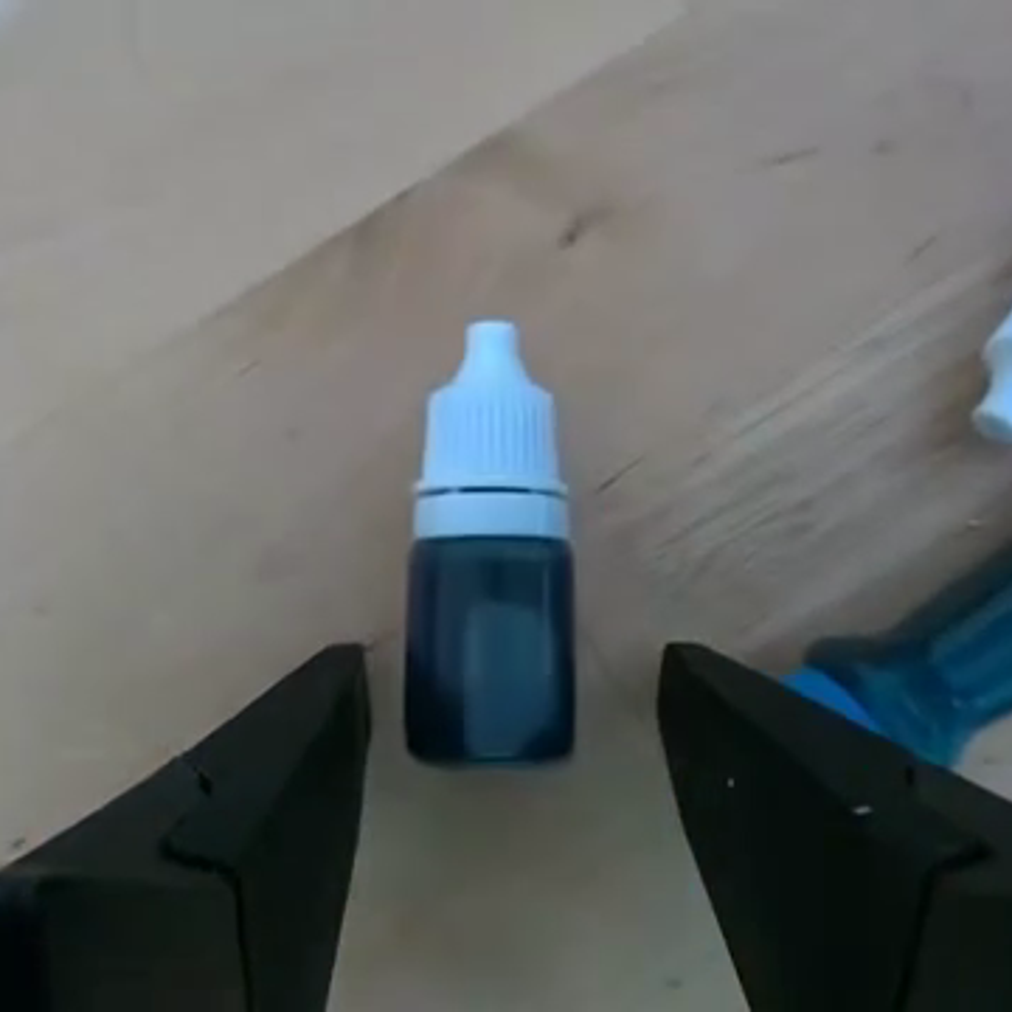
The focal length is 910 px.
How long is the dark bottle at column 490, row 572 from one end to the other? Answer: 5.0 cm.
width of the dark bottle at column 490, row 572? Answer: 1.6 cm.
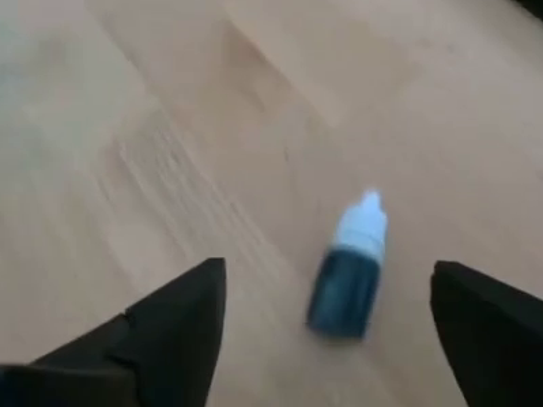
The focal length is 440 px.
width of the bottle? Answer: 1.8 cm.
